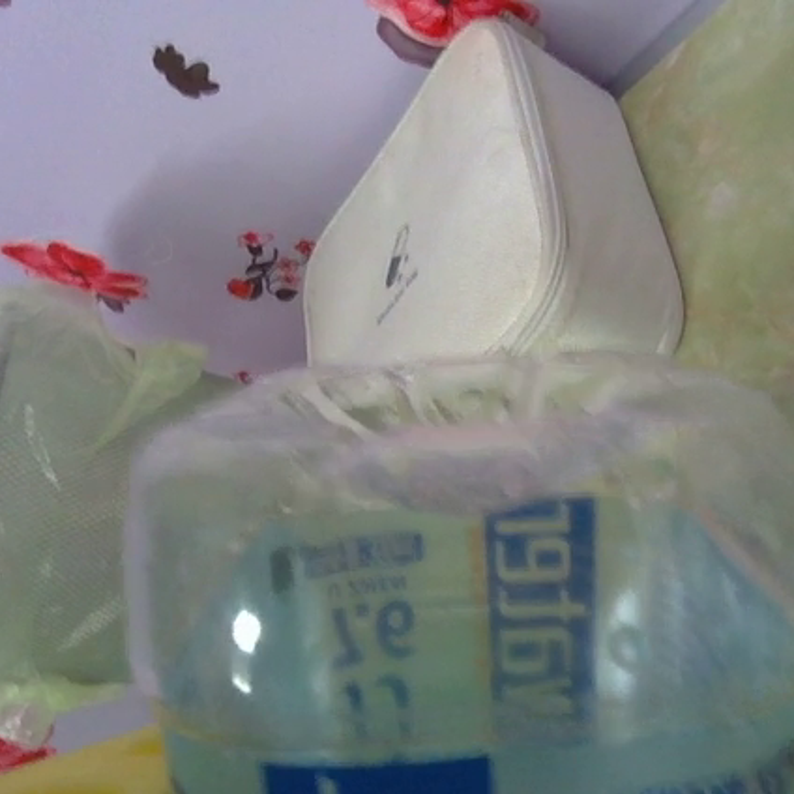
Question: Pretend the robot grabs the white box at 489,225 and brings it to the bin at 32,506. Does the gripper carry it left or right in the frame?
A) right
B) left
Answer: B) left

Question: Down or up in the picture: which way must the white box at 489,225 go to end up at the bin at 32,506?
A) up
B) down
Answer: B) down

